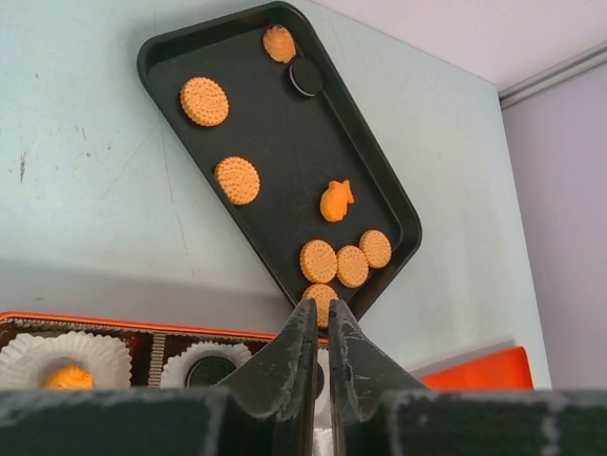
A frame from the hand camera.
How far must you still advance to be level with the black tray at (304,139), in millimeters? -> 356 millimeters.
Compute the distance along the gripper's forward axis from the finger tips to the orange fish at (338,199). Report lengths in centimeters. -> 29.9 centimeters.
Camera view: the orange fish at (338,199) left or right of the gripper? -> Right.
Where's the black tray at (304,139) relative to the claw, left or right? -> Left.
